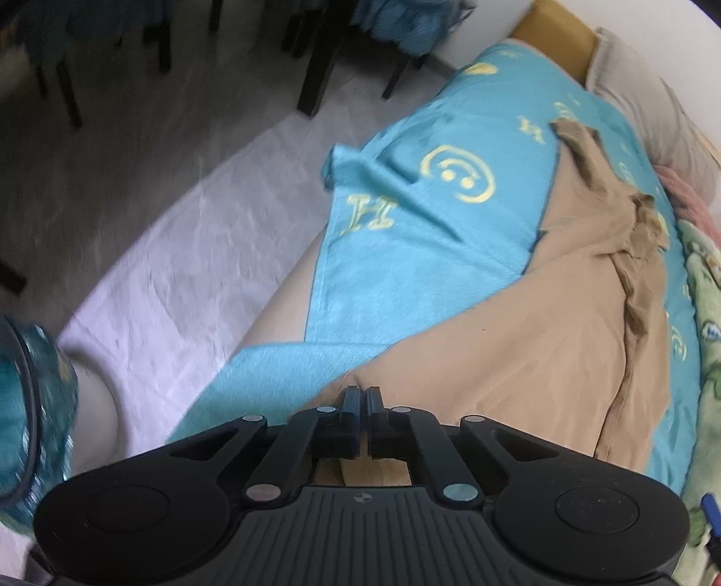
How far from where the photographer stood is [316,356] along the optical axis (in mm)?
191

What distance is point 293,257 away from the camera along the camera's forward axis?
0.646 meters

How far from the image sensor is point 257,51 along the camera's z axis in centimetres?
80.5

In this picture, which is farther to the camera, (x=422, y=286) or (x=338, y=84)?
(x=338, y=84)

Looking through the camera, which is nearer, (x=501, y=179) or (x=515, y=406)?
(x=515, y=406)

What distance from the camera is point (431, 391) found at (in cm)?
18.0

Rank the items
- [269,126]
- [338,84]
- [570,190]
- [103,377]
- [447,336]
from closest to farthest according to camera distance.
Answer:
[447,336]
[570,190]
[103,377]
[269,126]
[338,84]

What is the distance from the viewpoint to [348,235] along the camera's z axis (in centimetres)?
24.1

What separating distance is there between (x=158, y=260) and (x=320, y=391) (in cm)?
54.9

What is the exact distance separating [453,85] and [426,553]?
55.8 centimetres

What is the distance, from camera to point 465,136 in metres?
0.317

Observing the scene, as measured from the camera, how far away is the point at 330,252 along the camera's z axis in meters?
0.237

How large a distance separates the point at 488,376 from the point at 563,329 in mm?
103

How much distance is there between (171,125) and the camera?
631mm

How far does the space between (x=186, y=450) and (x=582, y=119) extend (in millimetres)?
810

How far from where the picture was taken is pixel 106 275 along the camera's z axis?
0.501 meters

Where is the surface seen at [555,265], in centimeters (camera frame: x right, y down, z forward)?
(17.1, -4.2, 26.6)

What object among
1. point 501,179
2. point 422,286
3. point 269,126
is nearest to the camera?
point 422,286

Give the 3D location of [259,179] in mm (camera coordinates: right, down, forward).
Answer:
(-233, -294, 671)

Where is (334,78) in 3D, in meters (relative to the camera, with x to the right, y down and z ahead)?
(-0.097, -0.732, 0.859)

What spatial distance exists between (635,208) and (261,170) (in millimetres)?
740

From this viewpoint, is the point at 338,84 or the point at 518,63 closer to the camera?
the point at 518,63

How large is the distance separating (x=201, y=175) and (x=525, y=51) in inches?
33.08
